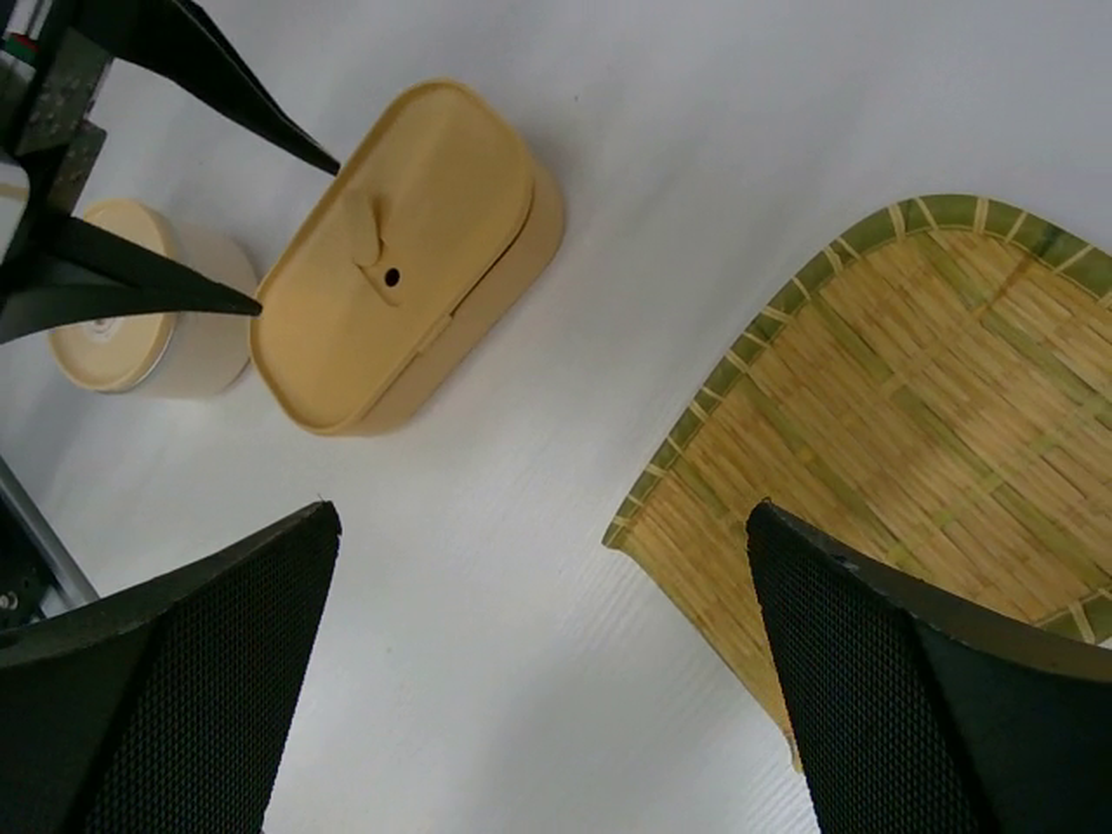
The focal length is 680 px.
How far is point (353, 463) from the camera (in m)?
0.406
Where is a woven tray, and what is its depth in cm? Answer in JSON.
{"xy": [921, 435], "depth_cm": 28.1}
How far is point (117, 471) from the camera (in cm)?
49.3
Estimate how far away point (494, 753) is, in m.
0.359
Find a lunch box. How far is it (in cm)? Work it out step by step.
Location: (407, 259)
Opposite edges: (276, 398), (517, 133)
Size in pixels = √((517 - 276)² + (398 - 133)²) = 358 px
True size ≈ 18.9 cm
Distance from the camera = focal length · true size / size in pixels = 680 · 18.9 / 358 = 35.9 cm
